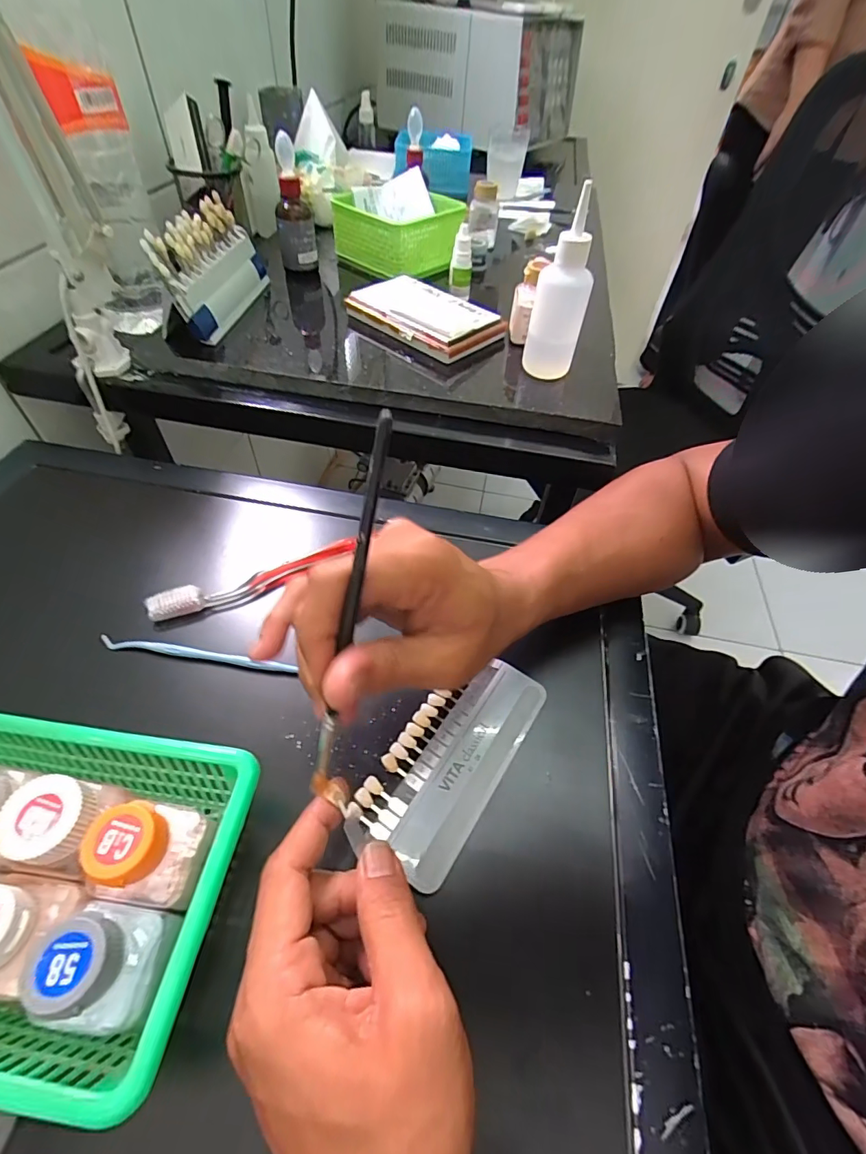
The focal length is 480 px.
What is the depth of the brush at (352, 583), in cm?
20.2
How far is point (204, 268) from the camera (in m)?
0.47
